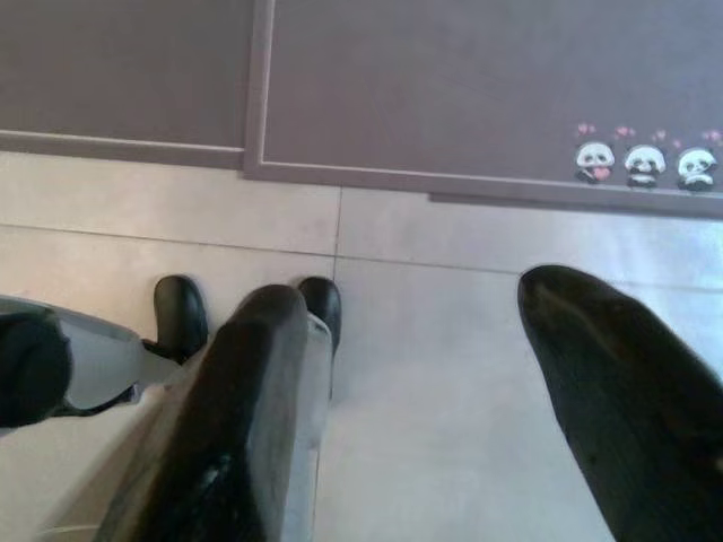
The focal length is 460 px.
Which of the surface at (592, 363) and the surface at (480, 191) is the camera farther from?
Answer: The surface at (480, 191).
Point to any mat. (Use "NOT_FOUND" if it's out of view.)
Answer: (475, 92)
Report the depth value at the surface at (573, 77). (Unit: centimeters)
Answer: 58.6cm.
